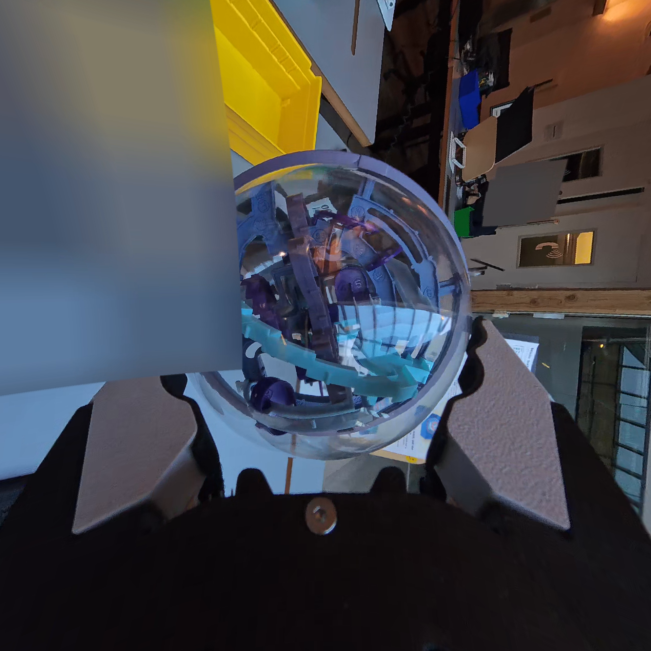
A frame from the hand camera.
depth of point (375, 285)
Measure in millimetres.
113
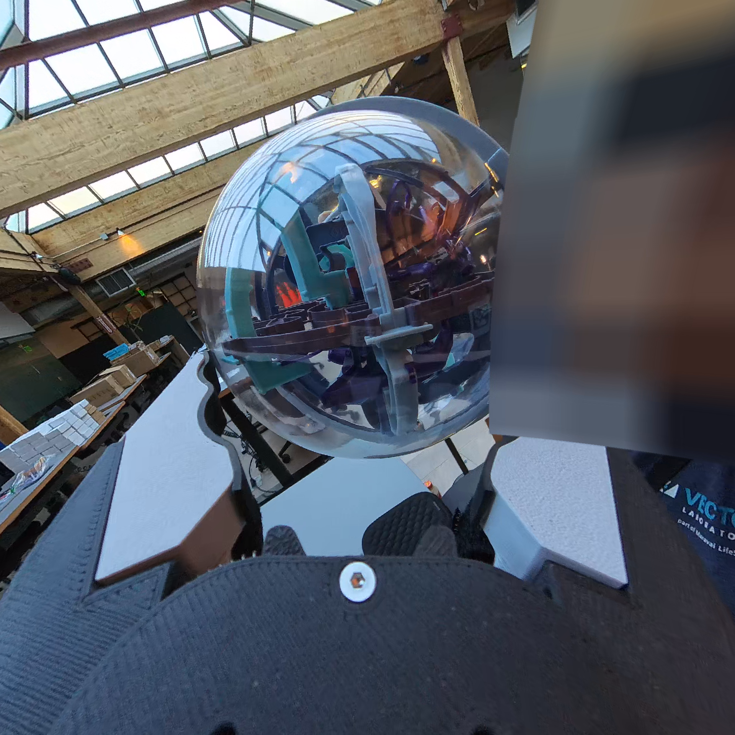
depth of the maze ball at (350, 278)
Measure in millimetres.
105
